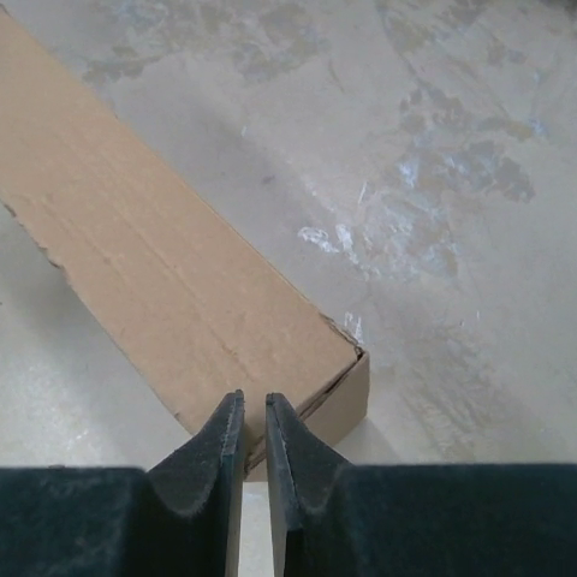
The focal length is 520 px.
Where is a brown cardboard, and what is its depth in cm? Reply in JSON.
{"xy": [215, 327], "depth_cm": 17.9}
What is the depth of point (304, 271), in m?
0.384
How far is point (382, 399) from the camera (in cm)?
34.5
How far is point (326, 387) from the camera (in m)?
0.171
